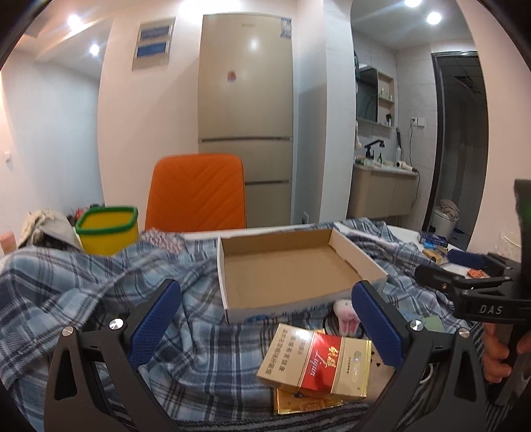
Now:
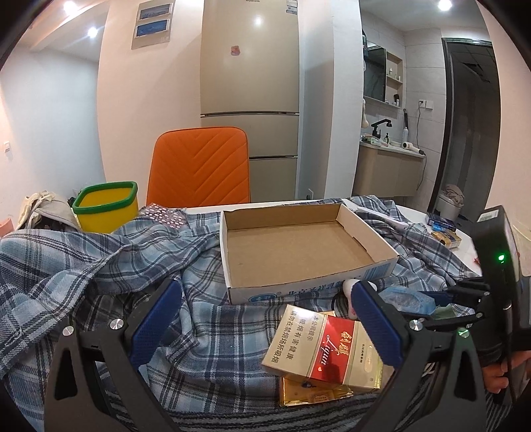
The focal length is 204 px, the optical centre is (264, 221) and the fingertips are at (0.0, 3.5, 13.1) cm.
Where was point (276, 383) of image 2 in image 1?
[270, 395]
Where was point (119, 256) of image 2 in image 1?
[124, 278]
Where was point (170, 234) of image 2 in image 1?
[169, 259]
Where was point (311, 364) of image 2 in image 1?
[301, 375]
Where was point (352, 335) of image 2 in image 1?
[339, 349]
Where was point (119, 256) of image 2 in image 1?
[124, 279]
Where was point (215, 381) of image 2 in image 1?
[214, 394]
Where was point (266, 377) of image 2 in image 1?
[262, 390]
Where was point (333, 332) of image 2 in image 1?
[321, 347]
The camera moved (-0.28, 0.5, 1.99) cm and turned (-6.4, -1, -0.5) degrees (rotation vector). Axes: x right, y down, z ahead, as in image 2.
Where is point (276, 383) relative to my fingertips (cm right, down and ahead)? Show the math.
In image 1: (270, 395)
Lens distortion: too large to triangulate
Estimated depth ~ 13.2 cm
Right of the camera ~ 1.0 cm
Down from the camera ~ 13.6 cm
From the fingertips = (right, down, depth) - fingertips = (1.0, 13.6, 13.2) - (0.0, 3.5, 13.1) = (1.0, 10.1, 0.1) cm
Between the fingers? no
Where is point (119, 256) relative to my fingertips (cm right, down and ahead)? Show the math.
In image 1: (124, 278)
Lens distortion: too large to triangulate
Estimated depth ~ 17.4 cm
Right of the camera ~ -15.2 cm
Down from the camera ~ 3.6 cm
From the fingertips = (right, down, depth) - fingertips = (-15.2, 3.6, 17.4) - (0.0, 3.5, 13.1) = (-15.2, 0.1, 4.3) cm
Between the fingers? no
